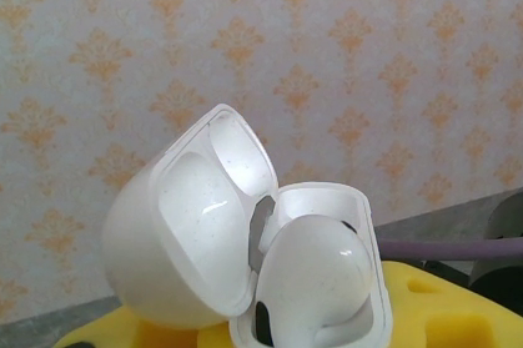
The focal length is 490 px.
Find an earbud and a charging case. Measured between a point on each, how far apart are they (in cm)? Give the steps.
Earbud: pixel (315, 280), depth ≈ 6.3 cm
Charging case: pixel (176, 230), depth ≈ 6.1 cm
Difference across the image ≈ 1.9 cm
Depth difference = 6.3 - 6.1 = 0.2 cm
Straight-line distance = sqrt(difference across the image^2 + depth difference^2) = sqrt(1.9^2 + 0.2^2) = 1.9 cm
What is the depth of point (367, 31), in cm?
61.1
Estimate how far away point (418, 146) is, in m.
0.698
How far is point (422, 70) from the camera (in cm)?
66.1
